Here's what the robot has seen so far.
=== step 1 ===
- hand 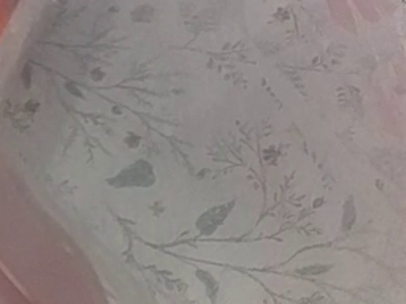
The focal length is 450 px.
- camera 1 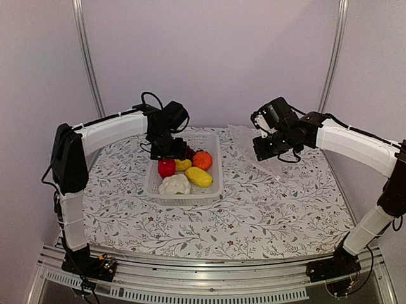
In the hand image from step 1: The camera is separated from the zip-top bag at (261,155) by 0.312 metres.
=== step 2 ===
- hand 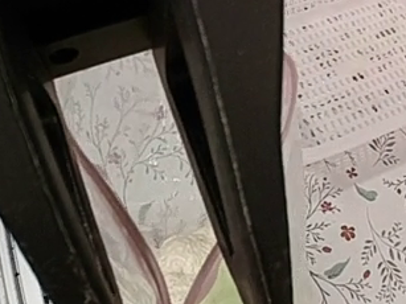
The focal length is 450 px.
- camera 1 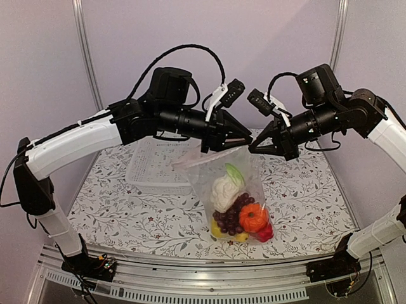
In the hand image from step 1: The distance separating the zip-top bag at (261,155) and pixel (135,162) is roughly 0.086 metres.
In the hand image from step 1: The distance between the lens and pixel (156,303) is 0.280 metres.
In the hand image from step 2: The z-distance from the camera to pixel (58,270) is 0.062 metres.
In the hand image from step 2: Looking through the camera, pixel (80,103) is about 0.553 metres away.
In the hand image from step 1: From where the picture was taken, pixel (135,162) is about 0.301 metres away.
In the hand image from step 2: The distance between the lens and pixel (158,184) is 0.492 metres.
